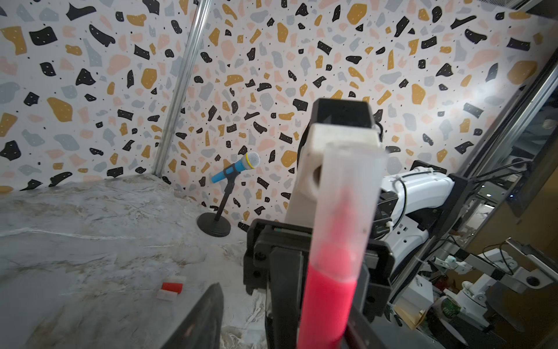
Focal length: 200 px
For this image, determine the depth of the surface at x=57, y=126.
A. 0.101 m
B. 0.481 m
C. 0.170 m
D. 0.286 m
B

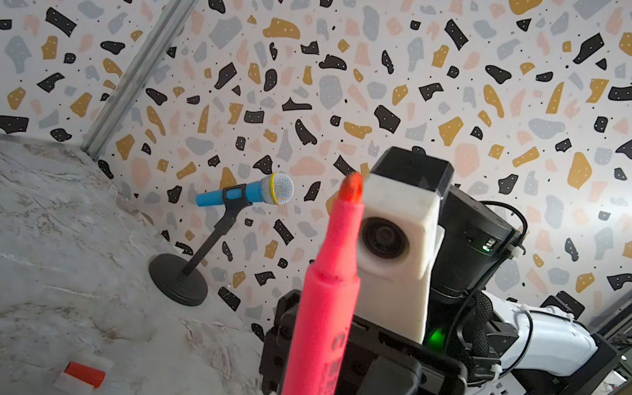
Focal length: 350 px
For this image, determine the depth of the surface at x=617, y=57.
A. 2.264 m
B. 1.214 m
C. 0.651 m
C

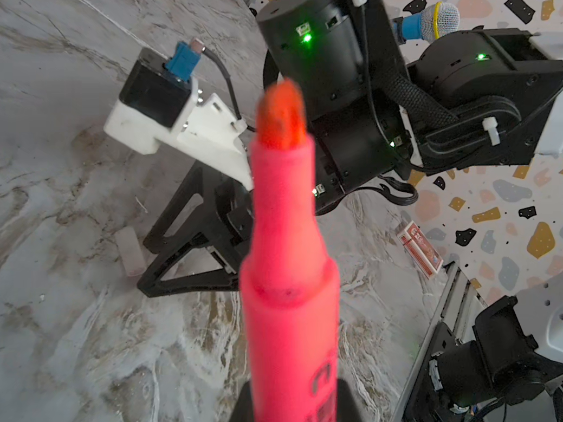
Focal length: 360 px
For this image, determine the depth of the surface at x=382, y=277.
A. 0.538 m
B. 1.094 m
A

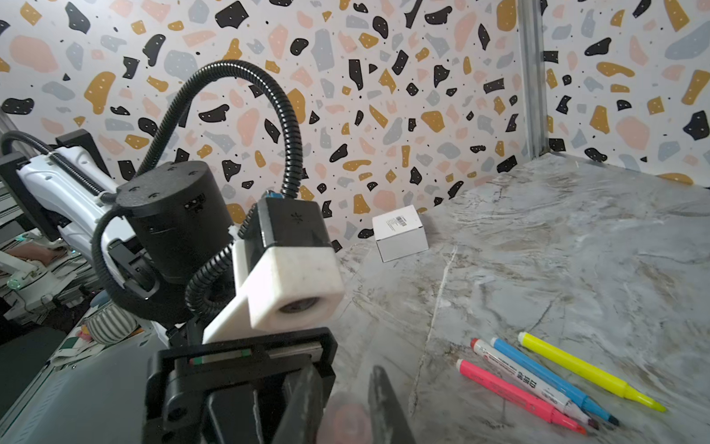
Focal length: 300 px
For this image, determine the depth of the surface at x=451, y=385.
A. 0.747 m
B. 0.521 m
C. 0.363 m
C

